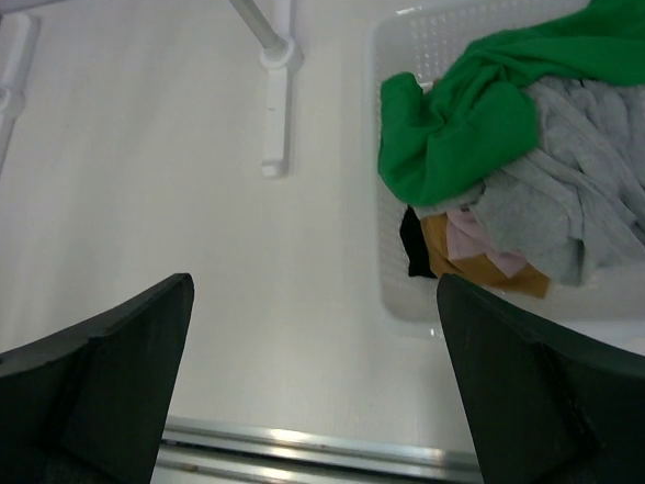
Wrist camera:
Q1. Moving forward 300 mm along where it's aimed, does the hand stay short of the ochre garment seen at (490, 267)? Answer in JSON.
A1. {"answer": false}

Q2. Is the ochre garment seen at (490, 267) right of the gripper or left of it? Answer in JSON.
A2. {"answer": "right"}

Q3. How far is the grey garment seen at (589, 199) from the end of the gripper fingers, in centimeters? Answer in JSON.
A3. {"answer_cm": 26.9}

